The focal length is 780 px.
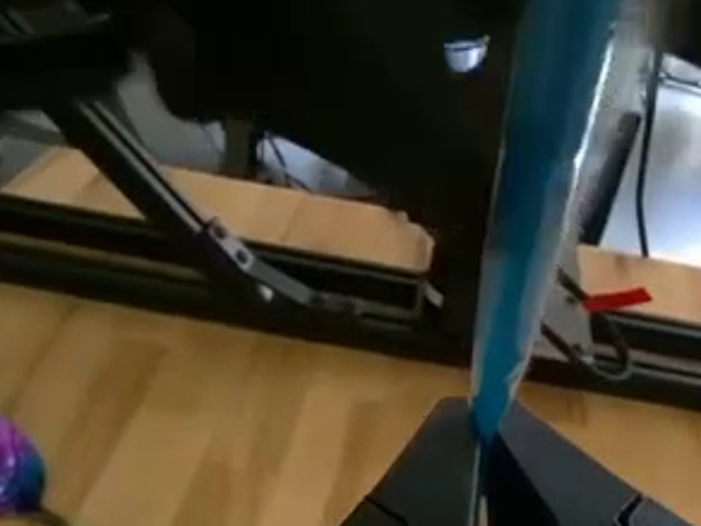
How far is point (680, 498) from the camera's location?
416 mm

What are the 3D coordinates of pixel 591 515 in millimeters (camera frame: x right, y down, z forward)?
(22, 23, 68)

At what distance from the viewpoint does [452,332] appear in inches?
19.25

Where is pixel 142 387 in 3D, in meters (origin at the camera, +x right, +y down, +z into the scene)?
(-0.116, 0.071, 0.452)

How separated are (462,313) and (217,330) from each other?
0.155 m

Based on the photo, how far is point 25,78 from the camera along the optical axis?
0.451ft

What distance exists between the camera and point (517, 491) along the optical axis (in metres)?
0.081

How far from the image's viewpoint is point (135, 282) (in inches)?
20.12

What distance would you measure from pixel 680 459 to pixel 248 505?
25.0cm

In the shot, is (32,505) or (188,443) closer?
(32,505)

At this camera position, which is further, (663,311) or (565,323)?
(663,311)

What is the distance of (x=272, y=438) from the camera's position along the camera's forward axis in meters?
0.428

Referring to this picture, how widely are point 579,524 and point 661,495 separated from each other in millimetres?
396

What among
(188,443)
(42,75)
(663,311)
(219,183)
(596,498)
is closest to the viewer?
(596,498)

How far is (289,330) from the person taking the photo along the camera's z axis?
0.502 meters

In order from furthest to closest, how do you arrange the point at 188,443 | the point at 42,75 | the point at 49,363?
the point at 49,363, the point at 188,443, the point at 42,75

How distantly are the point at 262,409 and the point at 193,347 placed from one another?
68mm

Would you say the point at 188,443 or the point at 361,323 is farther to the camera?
the point at 361,323

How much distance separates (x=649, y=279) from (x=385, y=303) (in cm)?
21.7

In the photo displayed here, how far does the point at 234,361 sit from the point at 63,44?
0.356m

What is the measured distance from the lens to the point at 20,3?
13.2 cm

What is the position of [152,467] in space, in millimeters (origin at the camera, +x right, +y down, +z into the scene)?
(-100, 105, 406)

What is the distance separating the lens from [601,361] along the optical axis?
0.480 m
